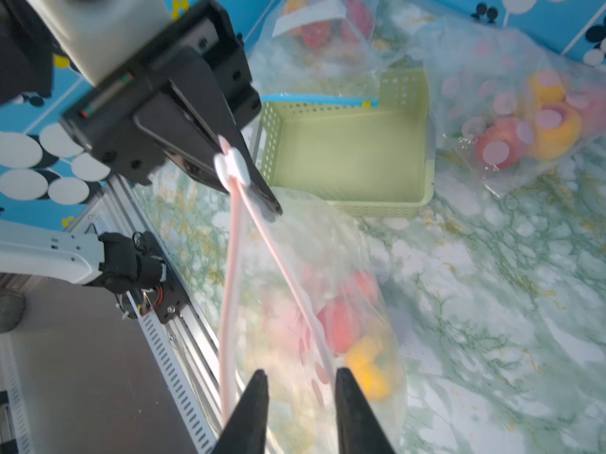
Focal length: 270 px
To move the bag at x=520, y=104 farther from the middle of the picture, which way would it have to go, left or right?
right
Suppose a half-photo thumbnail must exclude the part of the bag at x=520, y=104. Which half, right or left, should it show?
left
